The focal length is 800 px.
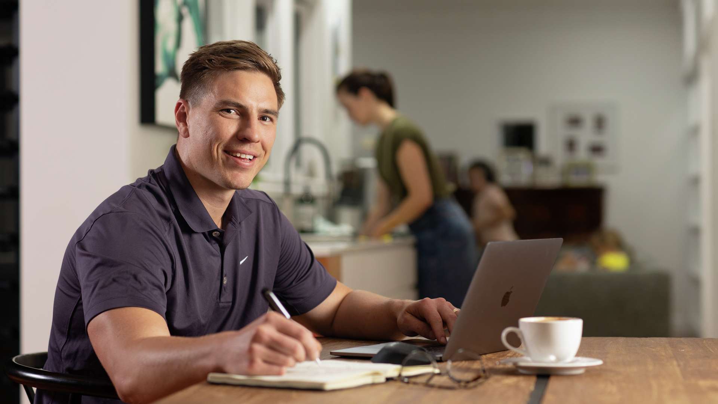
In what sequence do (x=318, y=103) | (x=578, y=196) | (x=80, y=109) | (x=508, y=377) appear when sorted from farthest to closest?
(x=578, y=196) > (x=318, y=103) > (x=80, y=109) > (x=508, y=377)

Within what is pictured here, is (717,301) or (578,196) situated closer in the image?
(717,301)

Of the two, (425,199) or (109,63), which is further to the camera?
(425,199)

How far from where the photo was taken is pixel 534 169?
29.2 feet

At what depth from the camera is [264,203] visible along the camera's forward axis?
1710mm

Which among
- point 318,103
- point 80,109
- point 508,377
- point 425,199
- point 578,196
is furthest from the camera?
point 578,196

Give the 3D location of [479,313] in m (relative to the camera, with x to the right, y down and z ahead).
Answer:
(0.19, 0.17, 1.24)

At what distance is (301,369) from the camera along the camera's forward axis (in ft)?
3.69

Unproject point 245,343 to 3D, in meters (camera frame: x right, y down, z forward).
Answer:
(-0.15, 0.19, 1.05)

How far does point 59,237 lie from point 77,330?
3.15 feet

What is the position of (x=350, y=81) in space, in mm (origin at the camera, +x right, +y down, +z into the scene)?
(-41, -619, 4105)

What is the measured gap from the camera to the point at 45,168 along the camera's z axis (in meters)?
2.26

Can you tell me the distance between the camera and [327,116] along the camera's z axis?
5.36m

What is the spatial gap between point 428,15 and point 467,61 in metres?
0.71

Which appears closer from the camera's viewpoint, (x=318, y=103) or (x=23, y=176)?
(x=23, y=176)

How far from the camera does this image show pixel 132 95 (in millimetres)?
2285

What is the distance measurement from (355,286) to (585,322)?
248 centimetres

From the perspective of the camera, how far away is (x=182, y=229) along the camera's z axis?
1.44 m

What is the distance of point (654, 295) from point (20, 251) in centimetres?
413

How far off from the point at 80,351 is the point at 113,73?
3.54 ft

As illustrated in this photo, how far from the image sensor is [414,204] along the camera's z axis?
394 cm

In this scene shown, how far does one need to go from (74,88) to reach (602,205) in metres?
7.00

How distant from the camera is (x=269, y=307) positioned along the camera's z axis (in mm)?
1756
